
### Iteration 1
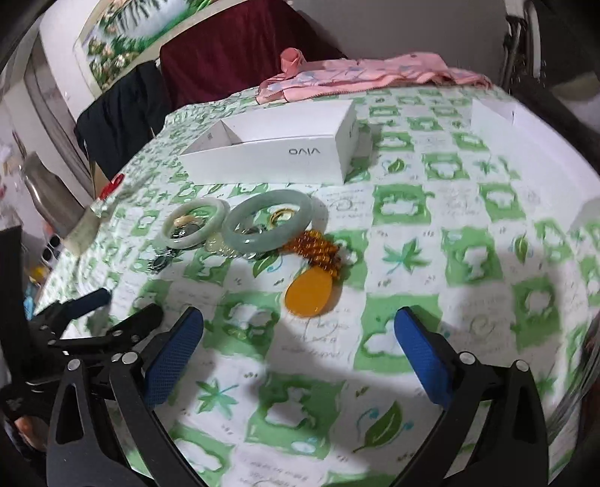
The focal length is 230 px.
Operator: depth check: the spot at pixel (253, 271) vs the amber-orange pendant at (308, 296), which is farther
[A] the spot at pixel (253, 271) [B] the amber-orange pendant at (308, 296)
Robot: A

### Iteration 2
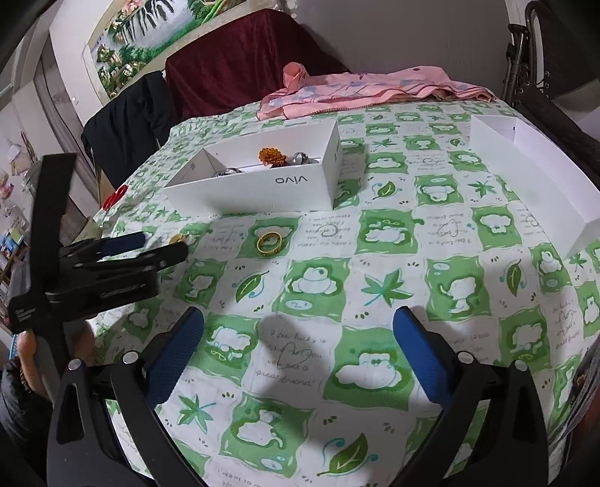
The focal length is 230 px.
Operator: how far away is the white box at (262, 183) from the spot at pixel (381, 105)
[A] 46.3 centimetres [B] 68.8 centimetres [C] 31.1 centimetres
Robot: C
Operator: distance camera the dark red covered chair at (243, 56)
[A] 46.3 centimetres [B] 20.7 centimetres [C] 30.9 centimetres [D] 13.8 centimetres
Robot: A
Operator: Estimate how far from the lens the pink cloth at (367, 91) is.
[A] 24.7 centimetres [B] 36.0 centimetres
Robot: B
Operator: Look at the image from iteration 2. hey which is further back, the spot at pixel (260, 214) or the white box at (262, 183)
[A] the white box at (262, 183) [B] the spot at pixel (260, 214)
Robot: B
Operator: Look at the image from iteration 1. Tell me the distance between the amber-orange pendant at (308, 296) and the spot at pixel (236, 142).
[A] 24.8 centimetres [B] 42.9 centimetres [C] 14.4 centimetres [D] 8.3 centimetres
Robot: A

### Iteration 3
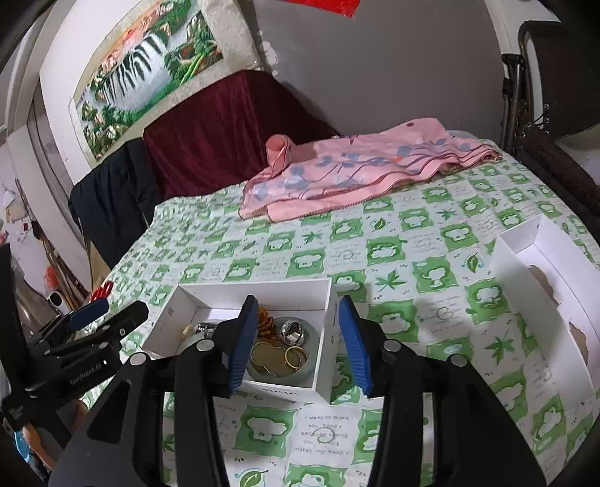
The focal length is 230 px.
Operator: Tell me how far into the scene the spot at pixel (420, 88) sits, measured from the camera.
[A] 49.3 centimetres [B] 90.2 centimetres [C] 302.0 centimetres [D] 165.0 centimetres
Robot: A
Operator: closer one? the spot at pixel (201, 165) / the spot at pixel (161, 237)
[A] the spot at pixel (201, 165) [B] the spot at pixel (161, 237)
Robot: B
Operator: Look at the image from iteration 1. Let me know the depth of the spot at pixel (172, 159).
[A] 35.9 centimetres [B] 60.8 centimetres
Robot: A
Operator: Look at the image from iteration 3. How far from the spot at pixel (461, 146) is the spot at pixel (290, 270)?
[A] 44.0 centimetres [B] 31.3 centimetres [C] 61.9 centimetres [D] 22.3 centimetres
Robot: A
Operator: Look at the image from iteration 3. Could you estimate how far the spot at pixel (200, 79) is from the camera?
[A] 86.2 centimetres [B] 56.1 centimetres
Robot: B
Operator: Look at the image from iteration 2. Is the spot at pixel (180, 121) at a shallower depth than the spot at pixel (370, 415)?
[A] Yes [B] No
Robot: B
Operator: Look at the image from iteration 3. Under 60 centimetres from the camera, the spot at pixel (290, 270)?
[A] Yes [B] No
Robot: A
